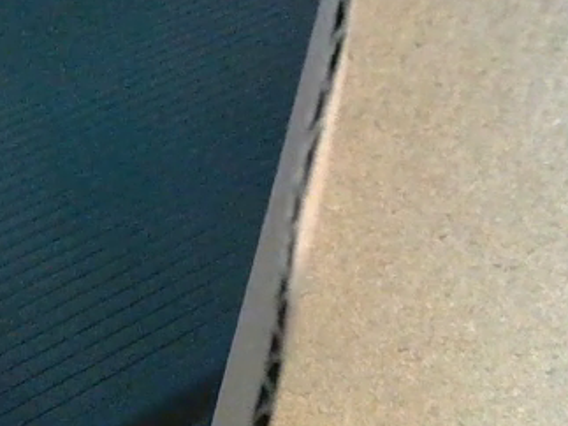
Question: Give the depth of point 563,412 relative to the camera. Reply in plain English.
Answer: Approximately 8.5 cm.

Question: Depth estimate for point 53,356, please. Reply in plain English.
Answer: I'd say 15.7 cm.

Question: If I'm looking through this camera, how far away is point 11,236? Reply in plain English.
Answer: Maybe 17.8 cm.

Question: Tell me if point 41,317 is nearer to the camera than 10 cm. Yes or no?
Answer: no

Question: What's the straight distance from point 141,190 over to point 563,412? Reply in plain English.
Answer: Close to 13.3 cm.

